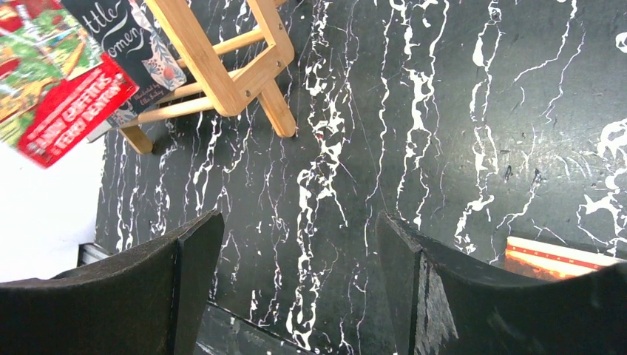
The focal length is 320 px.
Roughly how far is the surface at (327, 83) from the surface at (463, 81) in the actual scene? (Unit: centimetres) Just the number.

15.3

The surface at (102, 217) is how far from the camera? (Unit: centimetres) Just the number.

70.5

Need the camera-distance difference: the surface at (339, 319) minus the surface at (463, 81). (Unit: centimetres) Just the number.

6.0

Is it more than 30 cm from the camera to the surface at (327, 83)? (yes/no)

Yes

